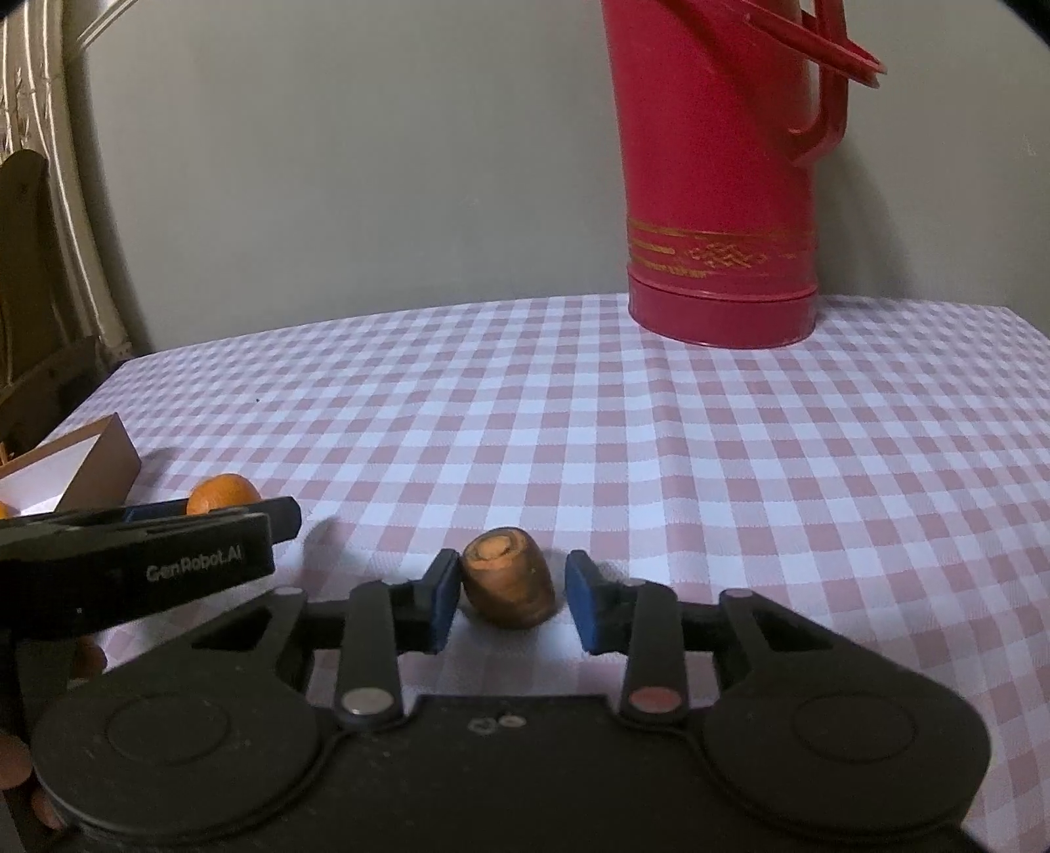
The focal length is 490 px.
(1) How much distance separates the camera from the box in centimetres? A rough figure will do. Leave out the unit.
Solution: 22
(2) At what distance from the camera does the round orange at (x=228, y=490) appear in centimetres? A rough figure will do. Leave out the unit.
Solution: 19
